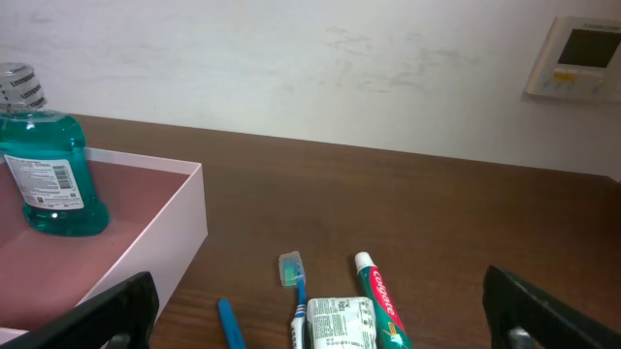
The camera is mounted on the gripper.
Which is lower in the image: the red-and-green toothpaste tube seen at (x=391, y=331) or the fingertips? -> The red-and-green toothpaste tube seen at (x=391, y=331).
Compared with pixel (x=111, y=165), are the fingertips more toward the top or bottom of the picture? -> Bottom.
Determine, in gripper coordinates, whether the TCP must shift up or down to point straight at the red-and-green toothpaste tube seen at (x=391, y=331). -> Down.
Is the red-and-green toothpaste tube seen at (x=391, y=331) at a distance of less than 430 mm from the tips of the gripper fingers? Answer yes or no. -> Yes.
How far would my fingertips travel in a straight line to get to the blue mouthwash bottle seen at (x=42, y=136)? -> Approx. 30.4 cm.
